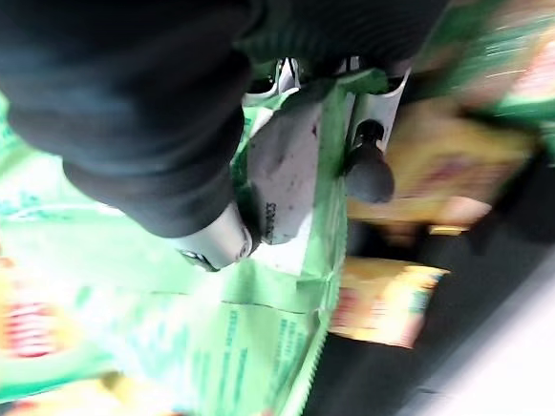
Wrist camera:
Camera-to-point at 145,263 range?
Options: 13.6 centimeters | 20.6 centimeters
13.6 centimeters

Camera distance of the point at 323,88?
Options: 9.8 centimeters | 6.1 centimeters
9.8 centimeters

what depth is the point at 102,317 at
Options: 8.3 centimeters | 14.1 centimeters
14.1 centimeters

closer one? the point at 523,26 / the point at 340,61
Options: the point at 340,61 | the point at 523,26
the point at 340,61

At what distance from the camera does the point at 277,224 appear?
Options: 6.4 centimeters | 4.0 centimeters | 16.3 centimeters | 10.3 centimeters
10.3 centimeters

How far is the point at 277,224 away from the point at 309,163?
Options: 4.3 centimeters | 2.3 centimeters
2.3 centimeters

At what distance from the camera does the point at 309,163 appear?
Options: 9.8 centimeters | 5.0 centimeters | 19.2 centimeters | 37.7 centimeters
9.8 centimeters

